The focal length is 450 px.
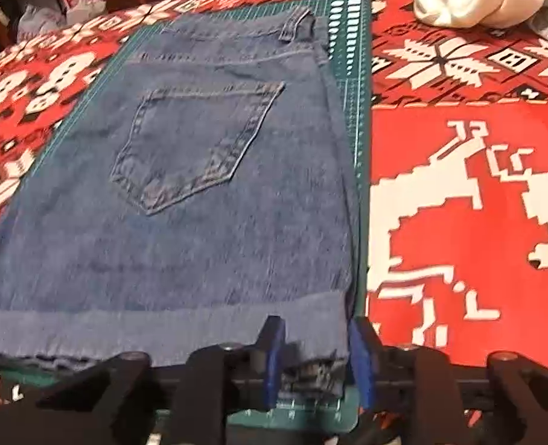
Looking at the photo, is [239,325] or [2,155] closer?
[239,325]

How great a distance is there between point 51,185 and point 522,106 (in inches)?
13.98

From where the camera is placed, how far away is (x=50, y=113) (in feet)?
1.437

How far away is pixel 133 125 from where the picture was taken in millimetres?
337

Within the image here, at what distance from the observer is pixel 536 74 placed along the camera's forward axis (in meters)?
0.302

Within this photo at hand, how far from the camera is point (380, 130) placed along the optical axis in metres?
0.296

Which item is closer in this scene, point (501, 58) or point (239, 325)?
point (239, 325)

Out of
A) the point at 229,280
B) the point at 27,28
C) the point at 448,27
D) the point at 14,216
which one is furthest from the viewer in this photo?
the point at 27,28

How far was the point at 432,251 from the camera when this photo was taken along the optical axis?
0.733 feet

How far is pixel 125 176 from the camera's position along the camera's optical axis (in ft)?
0.982

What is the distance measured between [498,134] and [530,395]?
0.244 meters

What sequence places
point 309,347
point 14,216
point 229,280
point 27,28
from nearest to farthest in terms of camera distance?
point 309,347
point 229,280
point 14,216
point 27,28

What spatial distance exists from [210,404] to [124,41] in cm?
55.2

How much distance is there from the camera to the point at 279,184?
0.260 metres

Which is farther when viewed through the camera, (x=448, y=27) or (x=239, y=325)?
(x=448, y=27)

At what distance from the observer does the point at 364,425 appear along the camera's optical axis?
17.5cm

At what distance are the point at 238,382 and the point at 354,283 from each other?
5.49 inches

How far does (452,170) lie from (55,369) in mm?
256

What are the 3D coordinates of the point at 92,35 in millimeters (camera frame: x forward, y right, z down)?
(571, -268, -267)

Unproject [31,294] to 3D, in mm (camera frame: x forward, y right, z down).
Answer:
(256, -157, 46)

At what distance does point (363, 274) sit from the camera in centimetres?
22.6

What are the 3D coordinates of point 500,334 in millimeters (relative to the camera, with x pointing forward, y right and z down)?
(185, 104, 53)

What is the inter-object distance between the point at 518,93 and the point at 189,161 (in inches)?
9.56
